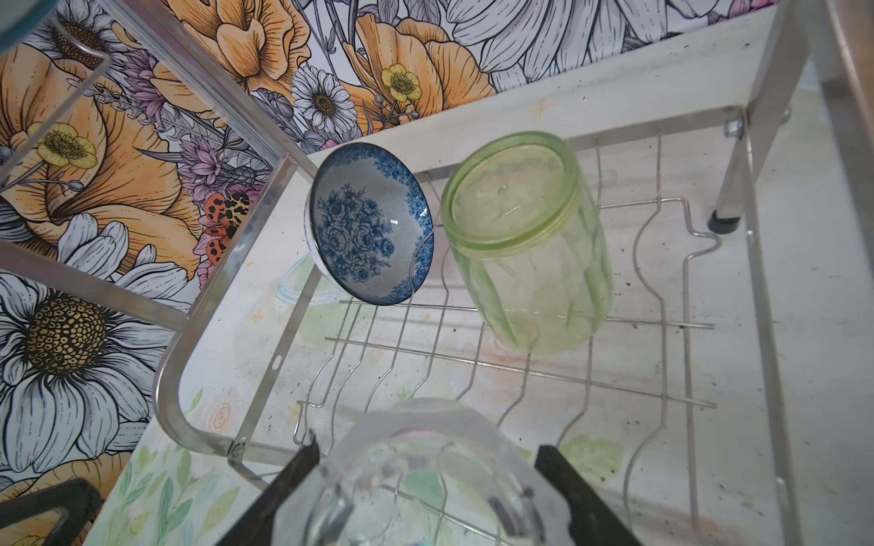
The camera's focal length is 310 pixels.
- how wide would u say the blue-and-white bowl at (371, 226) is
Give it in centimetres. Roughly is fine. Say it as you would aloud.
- ten centimetres
